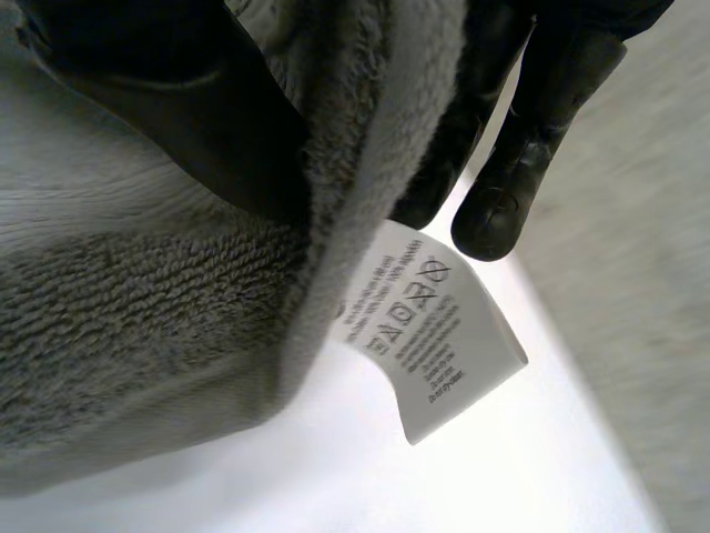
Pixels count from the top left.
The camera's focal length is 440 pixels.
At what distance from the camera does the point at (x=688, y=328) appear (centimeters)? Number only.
49.2
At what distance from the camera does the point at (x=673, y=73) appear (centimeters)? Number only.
46.9
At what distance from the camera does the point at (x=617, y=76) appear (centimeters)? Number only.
50.3
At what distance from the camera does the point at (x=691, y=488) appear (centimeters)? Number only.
51.1
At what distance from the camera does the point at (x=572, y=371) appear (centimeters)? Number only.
57.7
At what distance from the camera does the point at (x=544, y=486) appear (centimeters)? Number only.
42.8
